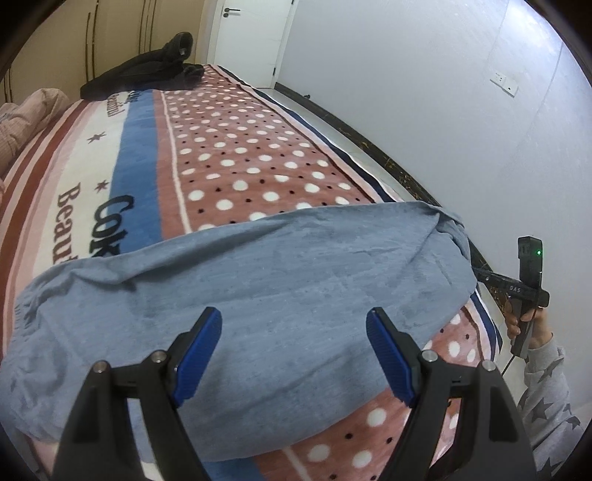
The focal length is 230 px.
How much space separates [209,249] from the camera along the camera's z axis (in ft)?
0.64

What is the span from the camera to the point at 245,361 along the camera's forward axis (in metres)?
0.15

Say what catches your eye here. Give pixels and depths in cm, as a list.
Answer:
- grey-blue pants (259, 296): 19.0 cm

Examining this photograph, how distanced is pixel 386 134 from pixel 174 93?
1.46 meters

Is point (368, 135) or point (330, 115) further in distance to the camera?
point (330, 115)

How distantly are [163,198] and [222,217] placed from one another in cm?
9.0

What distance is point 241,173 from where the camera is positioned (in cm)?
30.0

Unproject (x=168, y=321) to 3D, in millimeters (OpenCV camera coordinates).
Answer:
(-103, 59, 160)

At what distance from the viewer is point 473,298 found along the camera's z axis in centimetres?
24.4

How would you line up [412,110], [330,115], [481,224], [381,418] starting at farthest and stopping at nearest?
[330,115] > [412,110] > [481,224] > [381,418]

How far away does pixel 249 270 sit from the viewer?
0.655 ft

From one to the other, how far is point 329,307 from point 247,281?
0.08 meters

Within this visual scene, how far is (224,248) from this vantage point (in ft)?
0.67

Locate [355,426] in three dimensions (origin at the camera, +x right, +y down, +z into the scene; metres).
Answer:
(0.052, 0.152, 0.146)

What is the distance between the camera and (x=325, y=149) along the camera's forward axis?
1.293 ft

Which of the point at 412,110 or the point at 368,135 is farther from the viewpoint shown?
the point at 368,135

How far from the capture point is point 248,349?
15.9 cm

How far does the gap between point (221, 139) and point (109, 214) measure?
0.23 m
